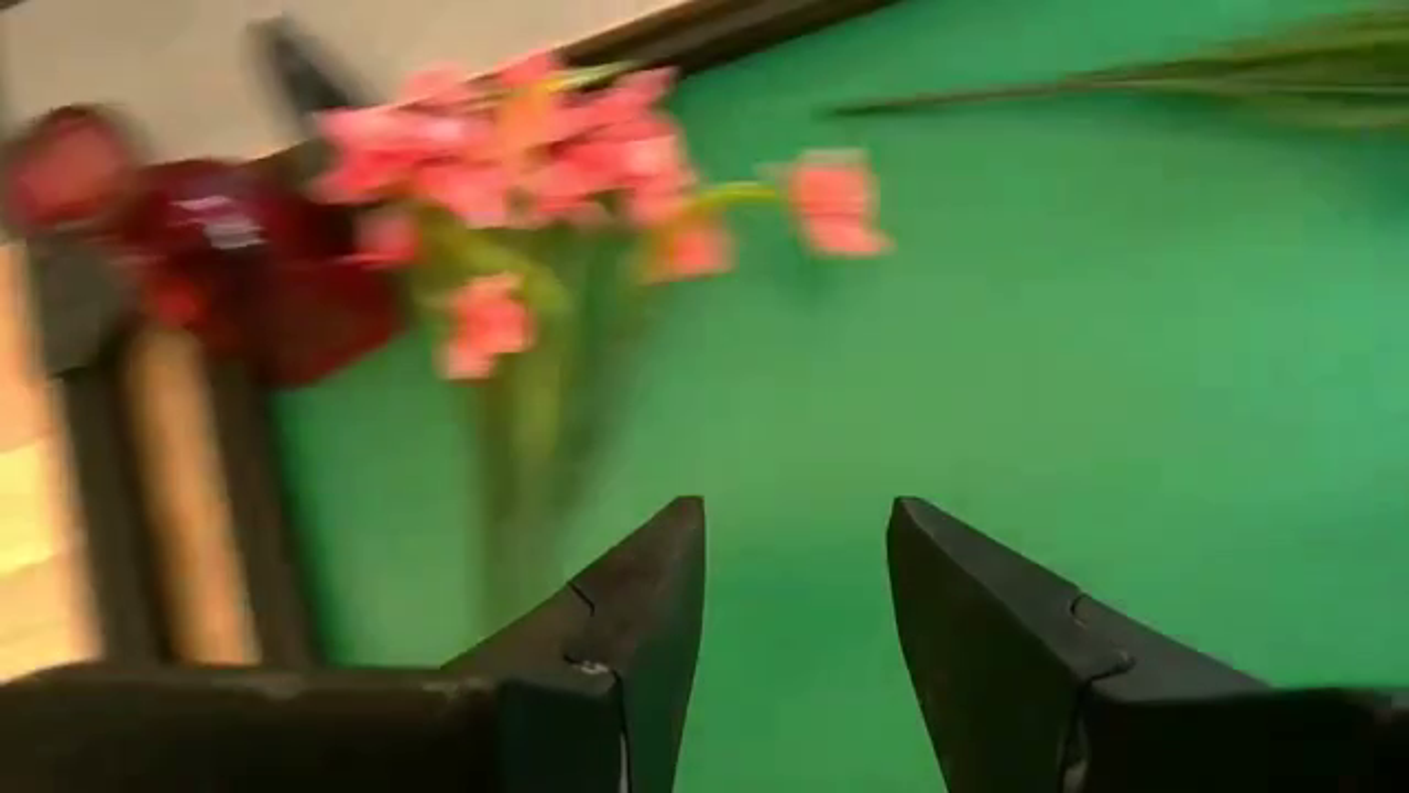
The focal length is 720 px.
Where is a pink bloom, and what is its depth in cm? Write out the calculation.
Location: (492, 318)
Opposite edges: (488, 276), (488, 375)
Size in the image = 375 - 276 = 99 px
True size ~ 3.6 cm
Depth = focal length * true size / size in the image = 720 * 3.6 / 99 = 26.2 cm
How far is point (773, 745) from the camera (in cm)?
23.9
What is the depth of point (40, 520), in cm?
25.0
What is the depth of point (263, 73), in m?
0.25
